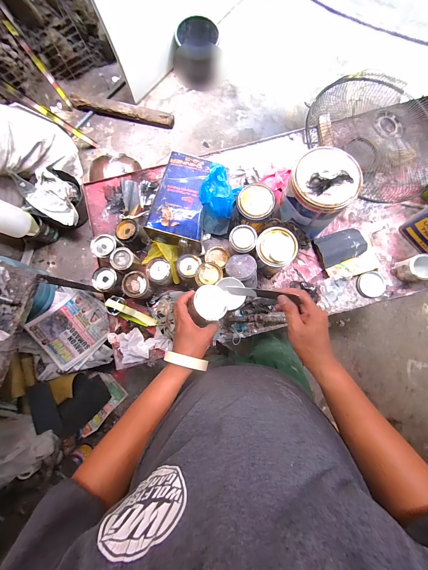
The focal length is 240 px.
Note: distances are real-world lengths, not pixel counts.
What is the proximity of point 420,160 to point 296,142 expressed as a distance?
1.345 ft

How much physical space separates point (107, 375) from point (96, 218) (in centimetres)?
98.7

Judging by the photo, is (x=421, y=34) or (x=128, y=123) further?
(x=128, y=123)

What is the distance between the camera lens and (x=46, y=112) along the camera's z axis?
53.61 inches

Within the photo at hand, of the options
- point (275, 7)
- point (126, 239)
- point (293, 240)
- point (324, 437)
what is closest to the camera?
point (324, 437)

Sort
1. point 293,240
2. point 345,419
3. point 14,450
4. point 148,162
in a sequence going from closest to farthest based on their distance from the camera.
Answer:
point 345,419
point 293,240
point 14,450
point 148,162

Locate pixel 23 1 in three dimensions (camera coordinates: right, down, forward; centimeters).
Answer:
(-107.4, -160.5, 134.6)

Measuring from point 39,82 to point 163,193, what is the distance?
1.854 m

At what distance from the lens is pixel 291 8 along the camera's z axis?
1733 millimetres

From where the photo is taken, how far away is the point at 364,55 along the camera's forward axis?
5.412 feet

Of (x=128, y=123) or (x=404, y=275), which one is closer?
(x=404, y=275)

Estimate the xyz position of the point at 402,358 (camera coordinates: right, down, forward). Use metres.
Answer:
(1.075, 0.418, 1.357)

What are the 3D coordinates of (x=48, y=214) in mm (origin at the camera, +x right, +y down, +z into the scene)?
(-903, -383, 1302)

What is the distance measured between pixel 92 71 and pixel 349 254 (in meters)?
2.114

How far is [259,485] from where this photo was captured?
25.1 cm

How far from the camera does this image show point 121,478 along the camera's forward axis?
34.4cm

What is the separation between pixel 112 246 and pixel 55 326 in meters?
0.699

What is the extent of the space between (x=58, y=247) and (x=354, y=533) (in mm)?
1800

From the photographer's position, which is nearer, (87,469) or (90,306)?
(87,469)

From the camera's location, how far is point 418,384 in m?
1.338

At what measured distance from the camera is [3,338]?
0.702 meters

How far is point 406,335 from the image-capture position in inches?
53.85

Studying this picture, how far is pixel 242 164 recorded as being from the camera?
0.793 meters
